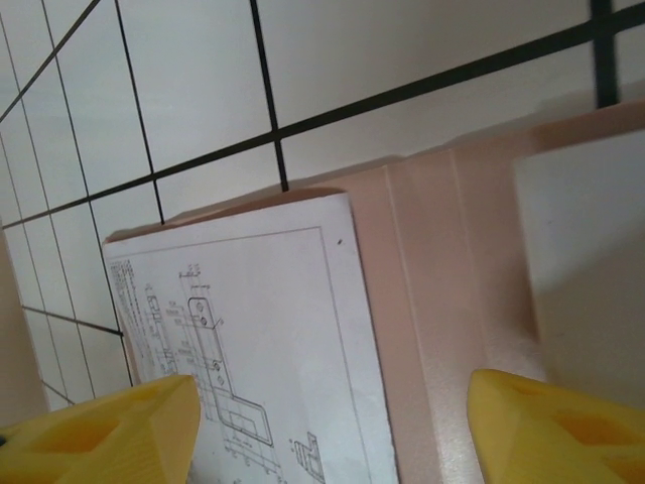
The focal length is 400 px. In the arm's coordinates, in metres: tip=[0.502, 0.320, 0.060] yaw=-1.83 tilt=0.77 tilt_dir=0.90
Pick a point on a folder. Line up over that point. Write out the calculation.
Folder: at (443, 282)
Going straight down, the gripper lands at: (415, 340)
Error right in the picture ≈ 0.009 m
Error up in the picture ≈ 0.020 m
Picture right, in the arm's axes = (cos(yaw), sin(yaw)) = (cos(-1.83), sin(-1.83)) = (-0.256, -0.967)
Picture up, in the arm's axes = (-sin(yaw), cos(yaw)) = (0.967, -0.256)
Move = error right · picture right + error up · picture up = 0.009 · (-0.256, -0.967) + 0.020 · (0.967, -0.256) = (0.017, -0.014) m
Target = tip + move = (0.502, 0.320) + (0.017, -0.014) = (0.519, 0.306) m
Length of the move = √(0.017² + (-0.014)²) = 0.022 m
Lined up to begin with (within 0.02 m)? 0.022 ≥ 0.02, so no
